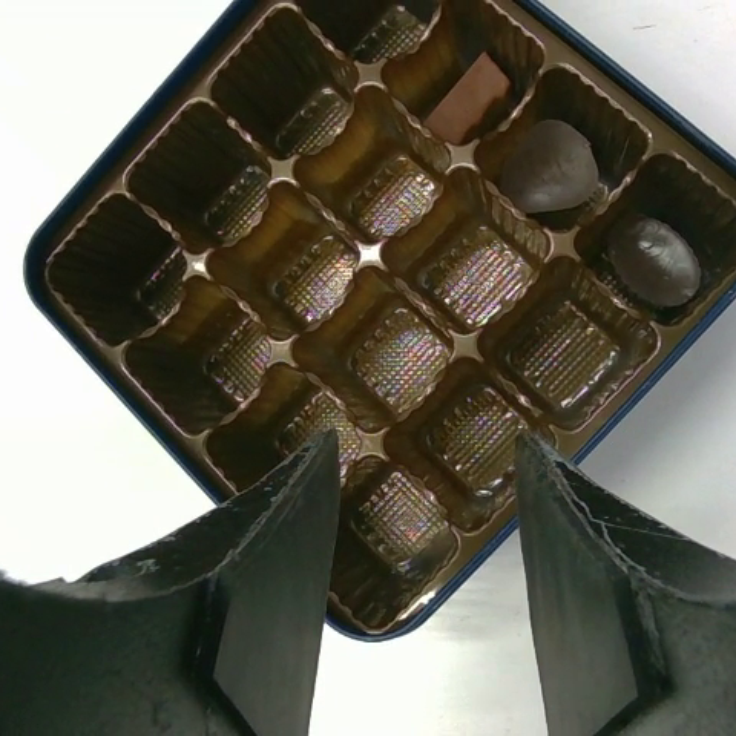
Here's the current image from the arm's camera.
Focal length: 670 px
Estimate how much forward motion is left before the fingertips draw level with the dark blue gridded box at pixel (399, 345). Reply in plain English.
Along the tool axis, the dark blue gridded box at pixel (399, 345) sits beyond the tool tip by 8.4 centimetres.

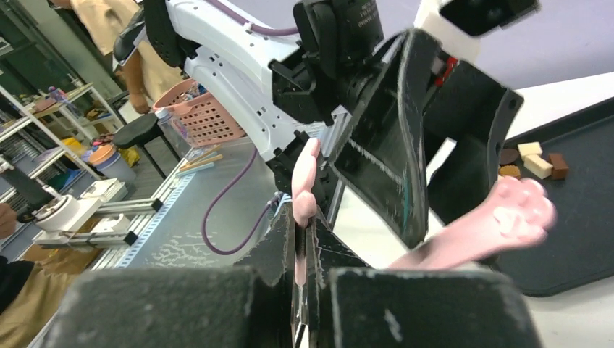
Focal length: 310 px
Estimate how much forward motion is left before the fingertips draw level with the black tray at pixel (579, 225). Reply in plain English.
Along the tool axis, the black tray at pixel (579, 225) sits beyond the tool tip by 11.2 centimetres.

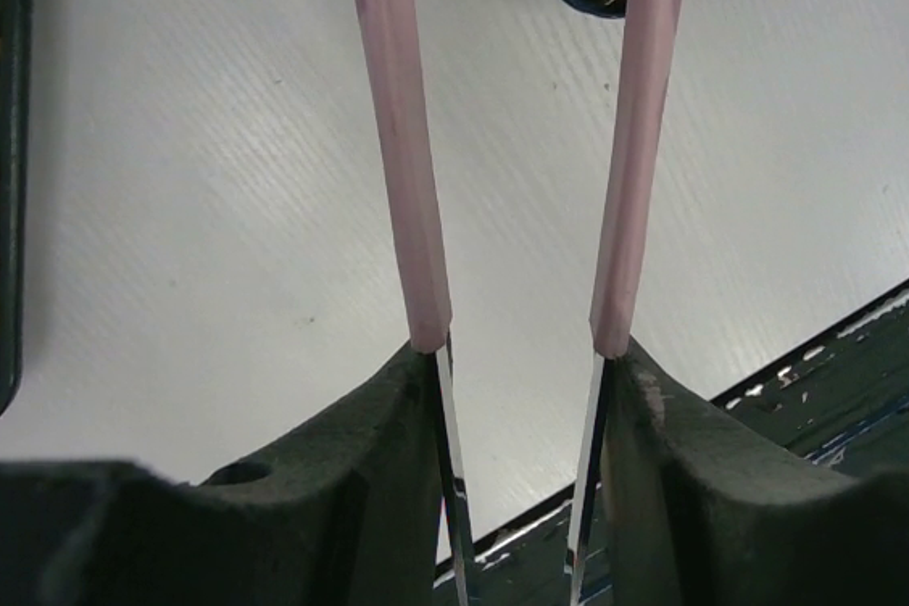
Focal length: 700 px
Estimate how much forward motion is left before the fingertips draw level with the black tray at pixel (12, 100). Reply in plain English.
Along the tool axis, the black tray at pixel (12, 100) sits beyond the tool tip by 8.7 centimetres.

